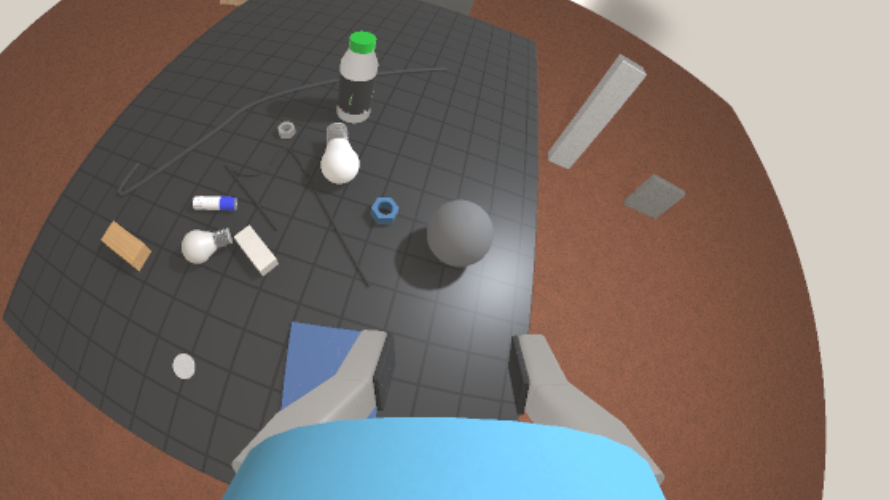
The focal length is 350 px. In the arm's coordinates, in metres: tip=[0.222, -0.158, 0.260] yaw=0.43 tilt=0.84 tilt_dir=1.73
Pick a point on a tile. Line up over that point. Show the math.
Tile: pixel (314, 359)
Going straight down, the gripper lands at: (385, 384)
Offset right in the image ~ -0.066 m
Offset up in the image ~ 0.015 m
Image right, in the arm's axes = (cos(yaw), sin(yaw)) = (cos(0.43), sin(0.43)) = (0.909, 0.417)
Image up, in the arm's axes = (-sin(yaw), cos(yaw)) = (-0.417, 0.909)
Move = offset right * image right + offset up * image up = -0.066 * (0.909, 0.417) + 0.015 * (-0.417, 0.909) = (-0.066, -0.014) m
Goal = tip + move = (0.222, -0.158) + (-0.066, -0.014) = (0.156, -0.172) m
Distance to move = sqrt((-0.066)**2 + (-0.014)**2) = 0.067 m
Lined up already (within 0.02 m)? 0.067 >= 0.02, so no
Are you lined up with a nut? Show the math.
Nut: pixel (387, 206)
Going straight down, the gripper lands at: (385, 384)
Offset right in the image ~ -0.017 m
Offset up in the image ~ 0.184 m
Image right, in the arm's axes = (cos(yaw), sin(yaw)) = (cos(0.43), sin(0.43)) = (0.909, 0.417)
Image up, in the arm's axes = (-sin(yaw), cos(yaw)) = (-0.417, 0.909)
Move = offset right * image right + offset up * image up = -0.017 * (0.909, 0.417) + 0.184 * (-0.417, 0.909) = (-0.092, 0.160) m
Goal = tip + move = (0.222, -0.158) + (-0.092, 0.160) = (0.130, 0.002) m
Distance to move = sqrt((-0.092)**2 + 0.160**2) = 0.185 m
Lined up (within 0.02 m)? 0.185 >= 0.02, so no
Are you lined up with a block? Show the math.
Block: pixel (255, 250)
Going straight down, the gripper lands at: (385, 384)
Offset right in the image ~ -0.140 m
Offset up in the image ~ 0.103 m
Image right, in the arm's axes = (cos(yaw), sin(yaw)) = (cos(0.43), sin(0.43)) = (0.909, 0.417)
Image up, in the arm's axes = (-sin(yaw), cos(yaw)) = (-0.417, 0.909)
Move = offset right * image right + offset up * image up = -0.140 * (0.909, 0.417) + 0.103 * (-0.417, 0.909) = (-0.170, 0.035) m
Goal = tip + move = (0.222, -0.158) + (-0.170, 0.035) = (0.052, -0.123) m
Distance to move = sqrt((-0.170)**2 + 0.035**2) = 0.174 m
Lined up (within 0.02 m)? 0.174 >= 0.02, so no
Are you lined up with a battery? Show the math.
Battery: pixel (214, 203)
Going straight down, the gripper lands at: (385, 384)
Offset right in the image ~ -0.204 m
Offset up in the image ~ 0.146 m
Image right, in the arm's axes = (cos(yaw), sin(yaw)) = (cos(0.43), sin(0.43)) = (0.909, 0.417)
Image up, in the arm's axes = (-sin(yaw), cos(yaw)) = (-0.417, 0.909)
Move = offset right * image right + offset up * image up = -0.204 * (0.909, 0.417) + 0.146 * (-0.417, 0.909) = (-0.246, 0.048) m
Goal = tip + move = (0.222, -0.158) + (-0.246, 0.048) = (-0.024, -0.110) m
Distance to move = sqrt((-0.246)**2 + 0.048**2) = 0.251 m
Lined up (within 0.02 m)? 0.251 >= 0.02, so no
